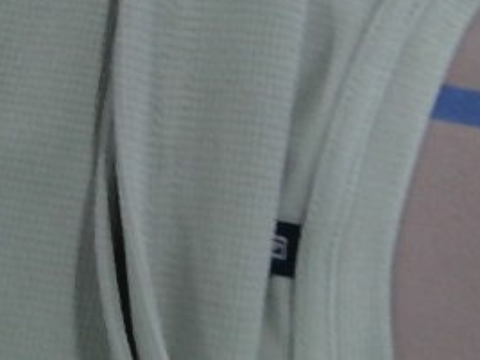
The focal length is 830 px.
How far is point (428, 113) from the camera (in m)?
0.223
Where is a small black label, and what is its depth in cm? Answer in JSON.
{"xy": [285, 244], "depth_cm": 21.9}
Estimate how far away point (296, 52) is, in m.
0.215
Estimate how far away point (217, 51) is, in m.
0.216
